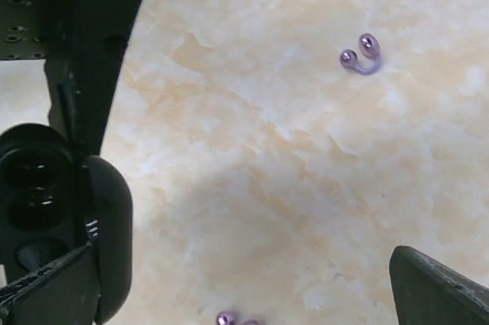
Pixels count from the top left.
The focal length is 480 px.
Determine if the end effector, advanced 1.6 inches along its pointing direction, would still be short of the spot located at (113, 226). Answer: no
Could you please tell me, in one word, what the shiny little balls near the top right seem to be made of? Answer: Metal
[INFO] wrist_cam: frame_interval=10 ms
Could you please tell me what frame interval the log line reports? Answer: The log line reports a frame interval of 10 ms.
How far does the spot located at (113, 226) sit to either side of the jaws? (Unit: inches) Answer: left: 1.8 inches
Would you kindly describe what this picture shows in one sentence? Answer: A cream and peach marbled surface holds a small purple curved piece with a ball at each end near the top right and a similar item partly cut off at the bottom, with black equipment at the left and a dark gripper tip at the lower right.
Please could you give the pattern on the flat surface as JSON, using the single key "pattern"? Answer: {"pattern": "marbled"}
